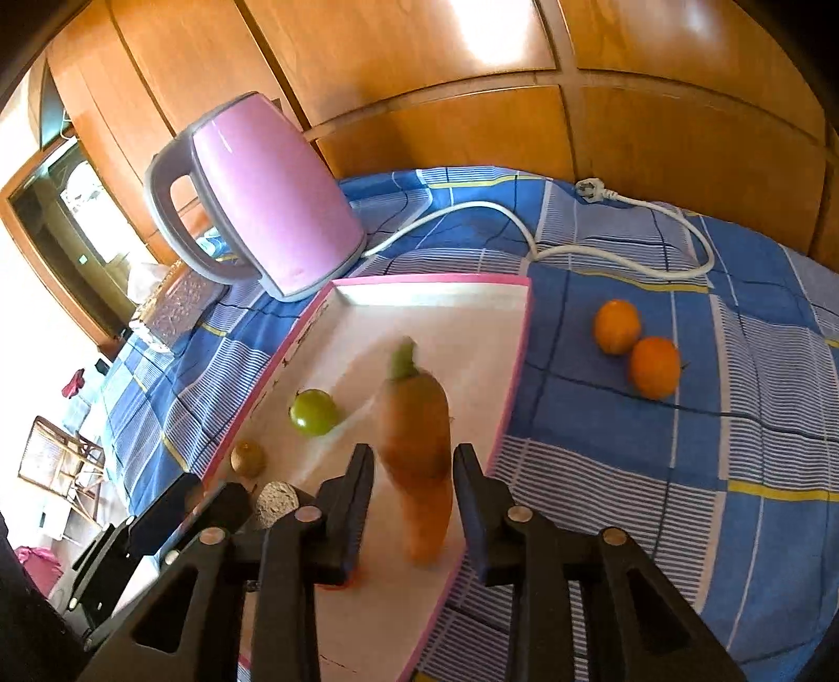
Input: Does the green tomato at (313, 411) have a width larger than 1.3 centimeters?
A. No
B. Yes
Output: B. Yes
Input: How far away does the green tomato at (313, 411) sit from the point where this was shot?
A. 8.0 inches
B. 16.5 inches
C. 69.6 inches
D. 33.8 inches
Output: A. 8.0 inches
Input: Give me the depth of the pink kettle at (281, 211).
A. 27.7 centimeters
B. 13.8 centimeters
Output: A. 27.7 centimeters
